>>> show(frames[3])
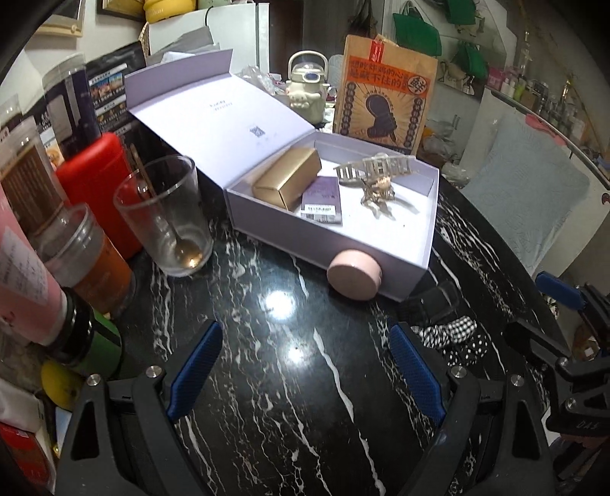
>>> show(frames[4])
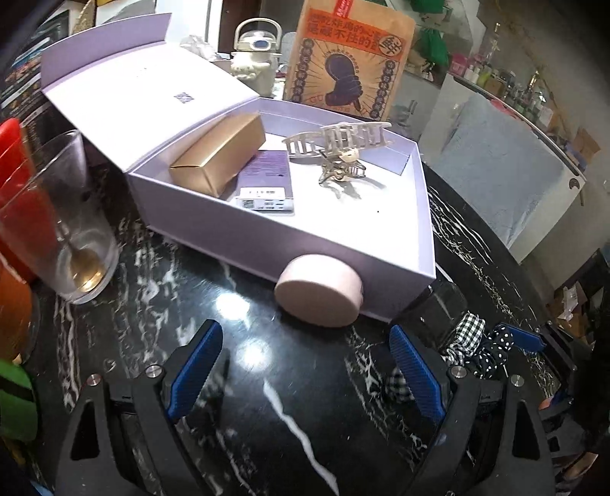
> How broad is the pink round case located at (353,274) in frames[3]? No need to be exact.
About 2 inches, judging by the image.
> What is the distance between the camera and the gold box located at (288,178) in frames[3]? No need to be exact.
Maybe 11 inches.
